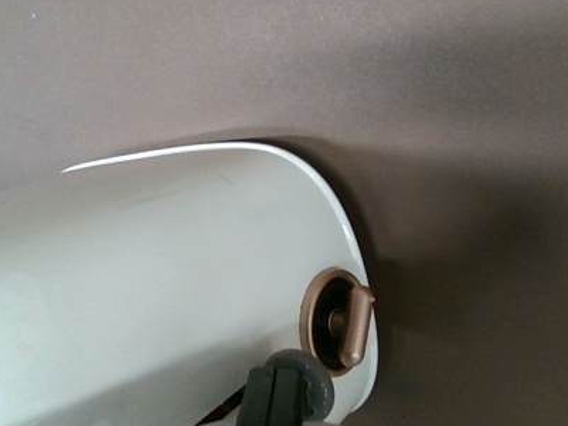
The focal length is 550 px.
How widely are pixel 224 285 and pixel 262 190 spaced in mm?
46

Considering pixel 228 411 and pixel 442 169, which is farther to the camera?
pixel 442 169

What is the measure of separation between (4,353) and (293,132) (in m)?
0.146

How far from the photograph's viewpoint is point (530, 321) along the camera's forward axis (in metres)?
0.199

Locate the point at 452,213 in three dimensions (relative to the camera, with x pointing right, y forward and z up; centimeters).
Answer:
(6.4, 20.5, 0.0)

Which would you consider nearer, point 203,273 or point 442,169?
point 203,273

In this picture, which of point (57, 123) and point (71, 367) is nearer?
point (71, 367)

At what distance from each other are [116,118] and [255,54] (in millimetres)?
110

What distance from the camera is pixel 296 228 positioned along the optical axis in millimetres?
200

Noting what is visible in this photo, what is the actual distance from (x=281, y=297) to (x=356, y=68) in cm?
9.4

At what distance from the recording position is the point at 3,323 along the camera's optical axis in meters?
0.133

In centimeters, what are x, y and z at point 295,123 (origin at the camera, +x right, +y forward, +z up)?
(0.5, 23.7, 3.9)

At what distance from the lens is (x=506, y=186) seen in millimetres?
189

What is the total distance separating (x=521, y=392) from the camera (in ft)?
0.688

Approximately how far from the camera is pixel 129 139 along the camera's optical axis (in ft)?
1.017

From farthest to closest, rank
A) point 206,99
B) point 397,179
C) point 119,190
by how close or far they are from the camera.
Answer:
point 206,99 → point 397,179 → point 119,190

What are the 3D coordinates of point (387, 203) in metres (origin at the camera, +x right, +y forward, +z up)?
(0.042, 0.222, 0.004)

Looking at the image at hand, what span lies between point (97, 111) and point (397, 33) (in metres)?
0.194

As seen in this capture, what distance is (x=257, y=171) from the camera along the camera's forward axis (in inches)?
8.28

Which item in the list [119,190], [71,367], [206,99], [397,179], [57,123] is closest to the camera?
[71,367]

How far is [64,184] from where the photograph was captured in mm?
202

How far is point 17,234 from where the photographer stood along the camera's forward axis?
0.158m

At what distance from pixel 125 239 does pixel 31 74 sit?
0.238 meters
